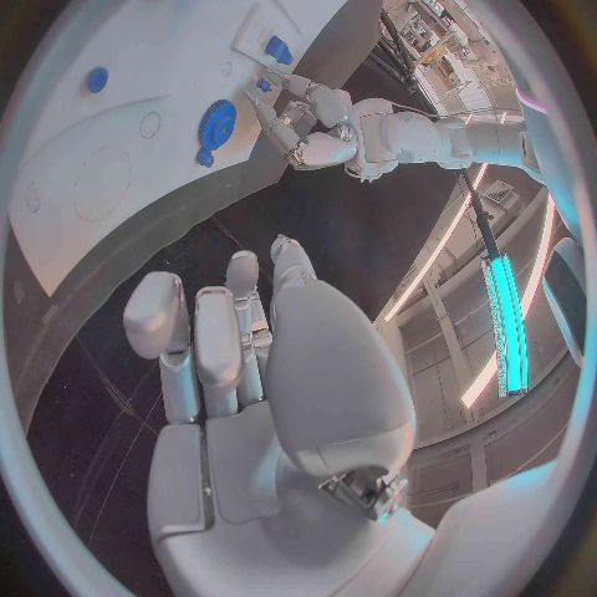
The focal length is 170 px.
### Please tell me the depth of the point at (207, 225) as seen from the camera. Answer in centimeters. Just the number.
82

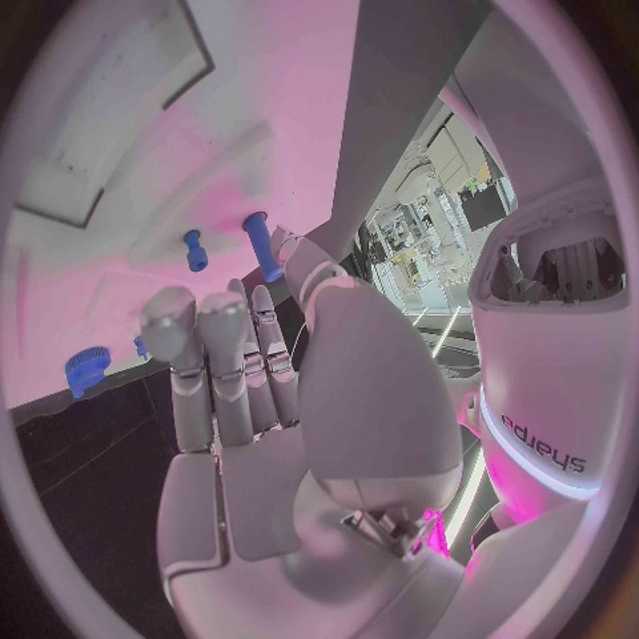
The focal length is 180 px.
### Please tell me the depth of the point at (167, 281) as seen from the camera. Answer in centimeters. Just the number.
12

